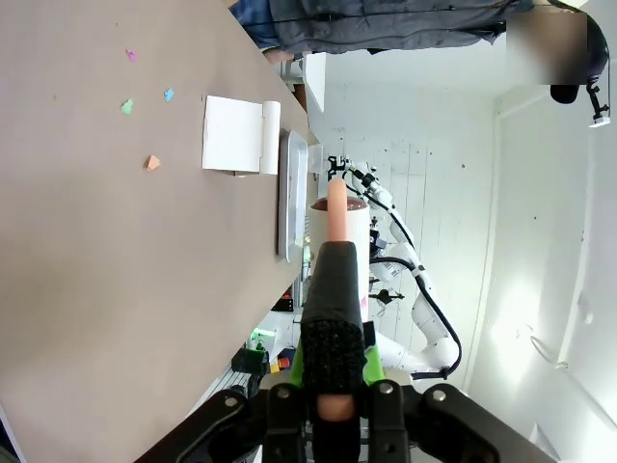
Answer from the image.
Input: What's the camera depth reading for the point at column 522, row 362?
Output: 2.61 meters
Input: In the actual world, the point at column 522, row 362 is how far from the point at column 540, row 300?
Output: 0.61 meters
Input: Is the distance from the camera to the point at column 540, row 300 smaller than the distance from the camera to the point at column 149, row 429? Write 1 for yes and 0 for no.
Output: 0
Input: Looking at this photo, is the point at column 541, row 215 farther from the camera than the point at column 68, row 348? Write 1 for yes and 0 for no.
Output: 1
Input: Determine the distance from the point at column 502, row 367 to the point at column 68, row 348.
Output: 3.68 meters
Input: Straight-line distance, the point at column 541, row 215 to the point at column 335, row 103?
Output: 2.56 meters
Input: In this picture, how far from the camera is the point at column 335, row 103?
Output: 3.89 meters
